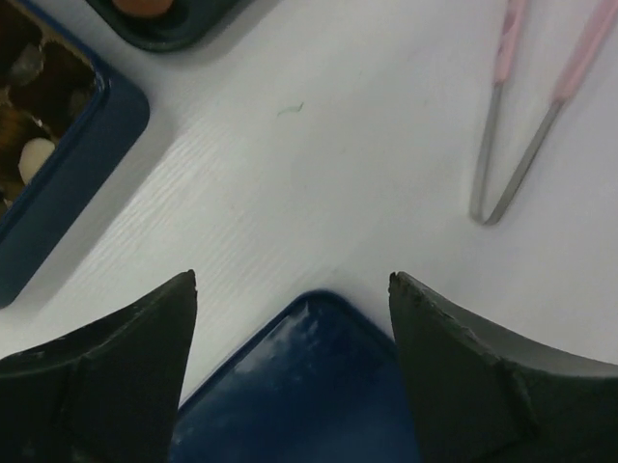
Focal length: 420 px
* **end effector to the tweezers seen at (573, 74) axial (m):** 0.155
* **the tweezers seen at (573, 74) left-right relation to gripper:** right
